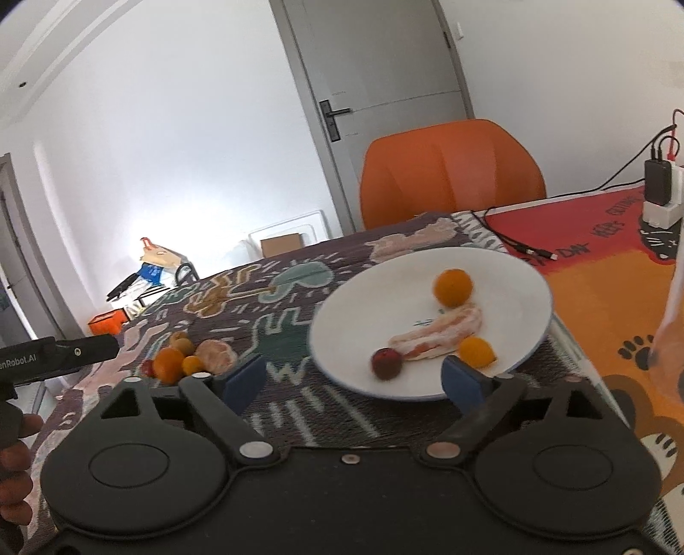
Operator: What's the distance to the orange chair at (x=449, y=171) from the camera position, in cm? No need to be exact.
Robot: Approx. 78 centimeters.
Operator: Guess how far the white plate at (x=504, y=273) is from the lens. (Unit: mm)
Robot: Approx. 281 millimeters.
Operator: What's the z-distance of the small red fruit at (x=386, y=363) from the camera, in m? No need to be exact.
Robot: Approx. 0.24 meters.
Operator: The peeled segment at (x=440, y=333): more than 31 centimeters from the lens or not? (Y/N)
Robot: N.
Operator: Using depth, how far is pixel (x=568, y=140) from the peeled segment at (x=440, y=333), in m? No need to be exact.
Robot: Approx. 0.98 meters.
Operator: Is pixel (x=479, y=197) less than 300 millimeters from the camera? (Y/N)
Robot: N.
